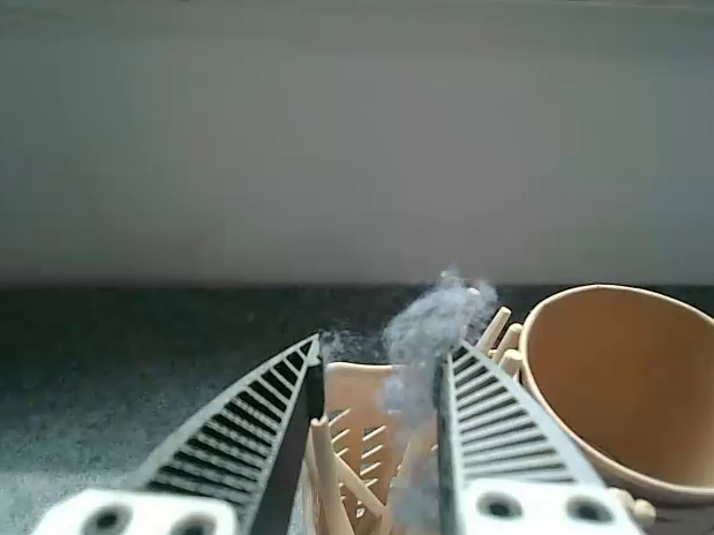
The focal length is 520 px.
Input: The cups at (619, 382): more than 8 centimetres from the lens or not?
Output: Yes.
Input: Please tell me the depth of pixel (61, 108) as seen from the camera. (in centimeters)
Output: 35.7 centimetres.
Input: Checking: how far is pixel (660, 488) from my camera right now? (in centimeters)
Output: 13.4 centimetres.
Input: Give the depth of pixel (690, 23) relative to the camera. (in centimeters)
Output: 31.8 centimetres.
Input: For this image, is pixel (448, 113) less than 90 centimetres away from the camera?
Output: Yes.
